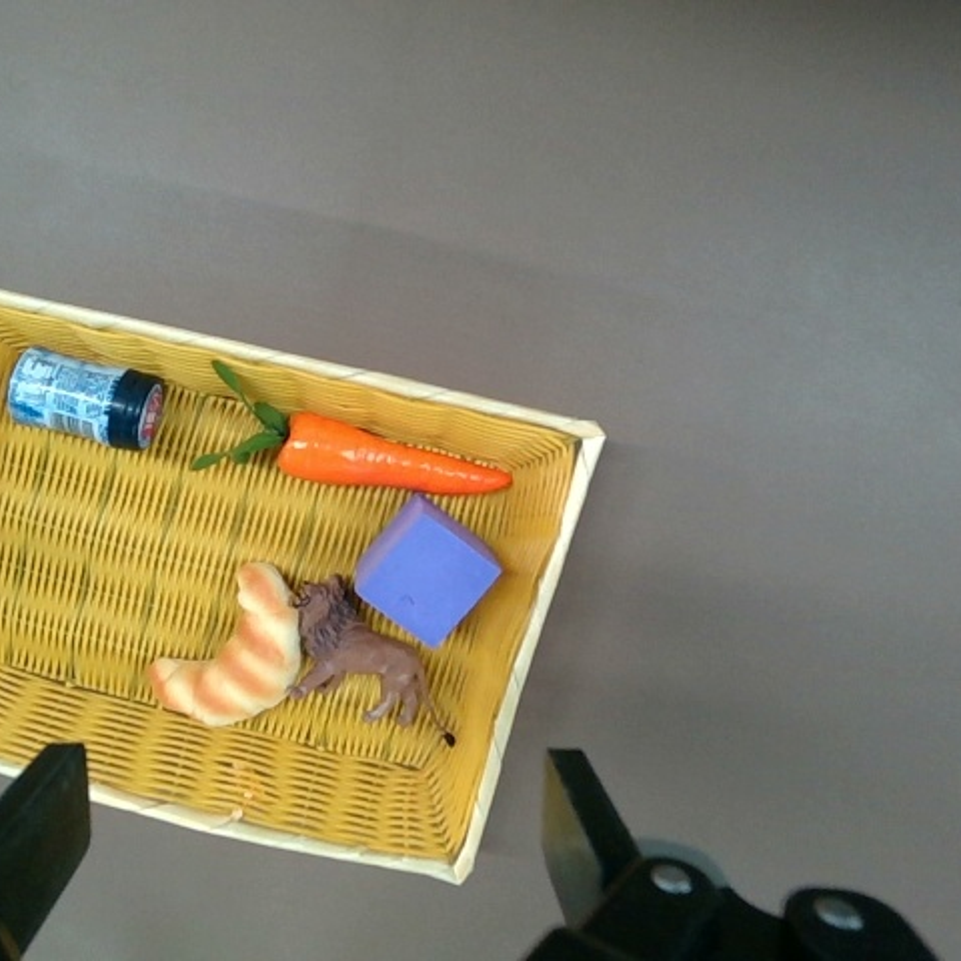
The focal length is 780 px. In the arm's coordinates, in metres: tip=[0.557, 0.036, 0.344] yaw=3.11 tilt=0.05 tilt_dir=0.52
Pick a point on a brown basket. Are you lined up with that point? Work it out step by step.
Brown basket: pixel (57, 559)
Going straight down, the gripper lands at: (375, 502)
Gap right in the picture: about -0.212 m
Gap up in the picture: about -0.038 m
Picture right, in the arm's axes = (cos(yaw), sin(yaw)) = (cos(3.11), sin(3.11)) = (-1.000, 0.032)
Picture up, in the arm's axes = (-sin(yaw), cos(yaw)) = (-0.032, -1.000)
Move = gap right * picture right + gap up * picture up = -0.212 * (-1.000, 0.032) + (-0.038) * (-0.032, -1.000) = (0.213, 0.031) m
Target = tip + move = (0.557, 0.036) + (0.213, 0.031) = (0.770, 0.067) m
Length of the move = sqrt(0.213^2 + 0.031^2) = 0.215 m
Lined up (within 0.02 m)? 0.215 >= 0.02, so no
